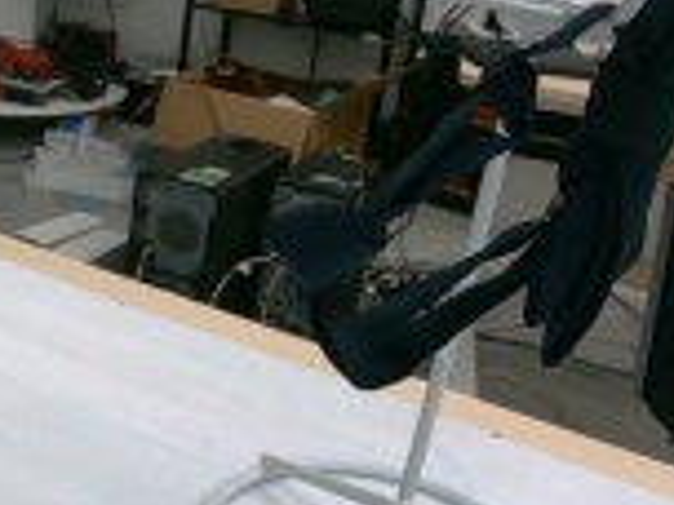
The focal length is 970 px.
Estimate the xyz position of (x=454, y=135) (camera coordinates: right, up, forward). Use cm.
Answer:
(2.2, 2.3, 19.3)

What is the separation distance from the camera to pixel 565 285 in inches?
8.93

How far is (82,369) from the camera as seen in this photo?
43.9 centimetres

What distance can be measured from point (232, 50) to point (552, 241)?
3295 mm

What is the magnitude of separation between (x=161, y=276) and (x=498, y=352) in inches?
29.77

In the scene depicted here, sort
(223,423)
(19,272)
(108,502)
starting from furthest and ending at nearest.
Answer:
(19,272) > (223,423) > (108,502)

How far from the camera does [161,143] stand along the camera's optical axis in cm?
284.3

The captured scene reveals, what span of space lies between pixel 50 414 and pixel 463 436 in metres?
0.18

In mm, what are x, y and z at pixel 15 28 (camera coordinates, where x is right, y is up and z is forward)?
(-1100, 770, 3150)

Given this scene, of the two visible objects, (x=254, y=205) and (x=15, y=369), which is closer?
(x=15, y=369)

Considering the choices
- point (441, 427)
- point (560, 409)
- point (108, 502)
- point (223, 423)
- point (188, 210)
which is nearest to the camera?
point (108, 502)

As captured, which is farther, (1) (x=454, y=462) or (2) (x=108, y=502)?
(1) (x=454, y=462)

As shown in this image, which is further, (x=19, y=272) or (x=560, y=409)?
(x=560, y=409)

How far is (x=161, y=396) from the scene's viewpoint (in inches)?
17.02

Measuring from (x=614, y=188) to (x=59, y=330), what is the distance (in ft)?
1.06

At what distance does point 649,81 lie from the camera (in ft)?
0.68

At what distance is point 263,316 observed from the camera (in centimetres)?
192.0

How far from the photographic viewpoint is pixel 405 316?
0.724 ft

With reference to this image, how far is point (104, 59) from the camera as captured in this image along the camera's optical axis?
334.8 centimetres

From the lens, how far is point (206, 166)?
1.79 m

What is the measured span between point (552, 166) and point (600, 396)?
18.32 inches

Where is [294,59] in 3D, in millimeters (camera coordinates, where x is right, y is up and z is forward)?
(-152, 666, 3336)

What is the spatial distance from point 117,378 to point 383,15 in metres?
2.70
